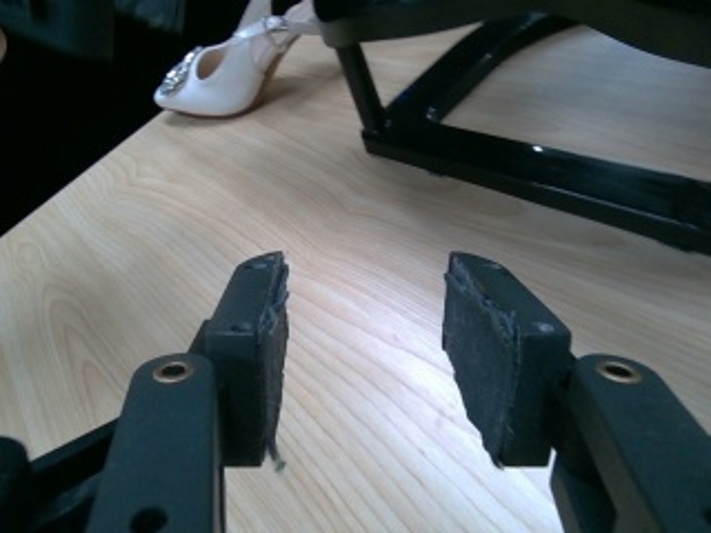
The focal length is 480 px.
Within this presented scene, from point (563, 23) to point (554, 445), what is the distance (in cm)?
35.4

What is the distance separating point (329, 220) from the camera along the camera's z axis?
30.0 cm

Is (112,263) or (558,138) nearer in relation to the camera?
(558,138)

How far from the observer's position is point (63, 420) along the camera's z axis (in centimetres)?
26.7

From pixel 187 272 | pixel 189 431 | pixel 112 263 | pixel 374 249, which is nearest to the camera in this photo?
pixel 189 431

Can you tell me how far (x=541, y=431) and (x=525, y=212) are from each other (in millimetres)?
192

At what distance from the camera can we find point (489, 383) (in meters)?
0.081

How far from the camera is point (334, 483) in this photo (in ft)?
0.636

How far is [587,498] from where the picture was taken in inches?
2.61

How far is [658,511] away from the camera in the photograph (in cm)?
4.7

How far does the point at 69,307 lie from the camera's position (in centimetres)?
33.9

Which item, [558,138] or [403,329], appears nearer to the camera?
[403,329]

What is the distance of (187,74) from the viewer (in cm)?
44.9

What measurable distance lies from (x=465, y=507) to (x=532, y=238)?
0.420 ft

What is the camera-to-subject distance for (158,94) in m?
0.472

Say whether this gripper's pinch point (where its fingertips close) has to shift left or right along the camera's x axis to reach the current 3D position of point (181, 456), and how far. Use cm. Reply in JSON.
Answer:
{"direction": "left", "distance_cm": 2.1}

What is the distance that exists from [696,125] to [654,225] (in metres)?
0.078

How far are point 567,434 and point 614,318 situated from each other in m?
0.148

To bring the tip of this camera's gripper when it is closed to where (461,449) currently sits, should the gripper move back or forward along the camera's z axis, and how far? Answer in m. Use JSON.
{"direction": "forward", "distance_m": 0.073}

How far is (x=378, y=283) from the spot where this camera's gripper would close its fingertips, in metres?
0.141

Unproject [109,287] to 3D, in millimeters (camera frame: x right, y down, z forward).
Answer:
(-178, 15, 338)

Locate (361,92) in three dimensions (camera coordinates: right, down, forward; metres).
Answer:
(0.003, -0.108, 0.300)

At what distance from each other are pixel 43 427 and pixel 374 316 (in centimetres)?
20.5

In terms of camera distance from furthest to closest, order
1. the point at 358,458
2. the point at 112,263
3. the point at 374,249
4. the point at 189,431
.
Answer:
the point at 112,263 > the point at 374,249 > the point at 358,458 > the point at 189,431

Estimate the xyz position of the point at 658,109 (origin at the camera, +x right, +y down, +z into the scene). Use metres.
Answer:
(0.162, -0.084, 0.266)

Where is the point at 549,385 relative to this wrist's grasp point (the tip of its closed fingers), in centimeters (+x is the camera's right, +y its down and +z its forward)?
(2.7, 1.1, -3.9)
